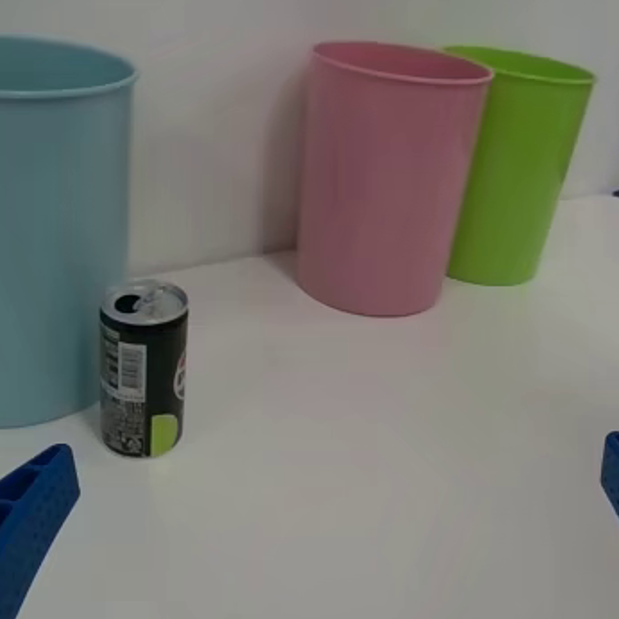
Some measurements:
From the camera, how far is the light blue bin at x=8, y=222? Round it. Use a full sentence.
The light blue bin at x=8, y=222 is at a depth of 39 centimeters.
From the camera, how far is the can at x=145, y=369? Round it. Use a full sentence.
The can at x=145, y=369 is at a depth of 42 centimeters.
is the can at x=145, y=369 over 2 centimeters wide
Yep.
